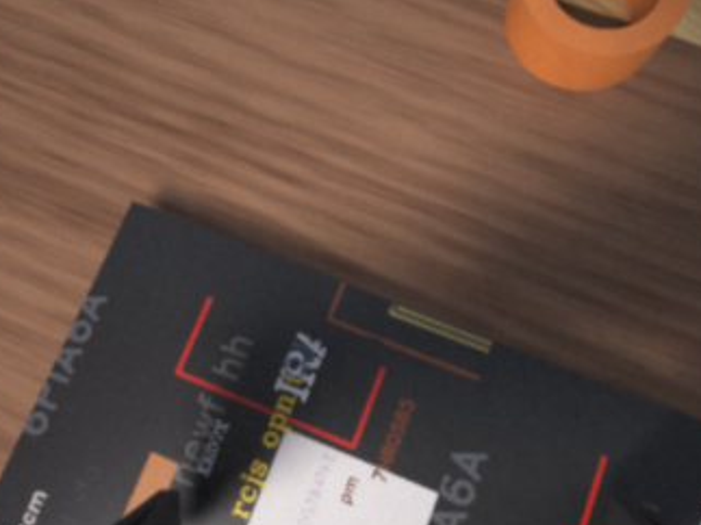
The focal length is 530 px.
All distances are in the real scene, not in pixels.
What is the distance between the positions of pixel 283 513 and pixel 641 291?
4.66 inches

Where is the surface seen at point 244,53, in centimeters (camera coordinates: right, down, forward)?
(-3.5, -6.9, 17.7)

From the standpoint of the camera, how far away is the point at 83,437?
0.144 meters

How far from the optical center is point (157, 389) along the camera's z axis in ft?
0.478

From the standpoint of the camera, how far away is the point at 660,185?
16.1cm

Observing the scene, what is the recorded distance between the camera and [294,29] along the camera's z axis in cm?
17.8

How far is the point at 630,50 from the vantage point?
0.150 m

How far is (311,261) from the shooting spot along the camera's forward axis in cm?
16.2

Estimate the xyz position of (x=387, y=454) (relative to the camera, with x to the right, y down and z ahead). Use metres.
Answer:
(0.010, 0.051, 0.139)

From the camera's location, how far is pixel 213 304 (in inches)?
5.90

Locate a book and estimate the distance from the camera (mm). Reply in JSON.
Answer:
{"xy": [341, 487], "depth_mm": 138}

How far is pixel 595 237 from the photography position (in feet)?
0.521
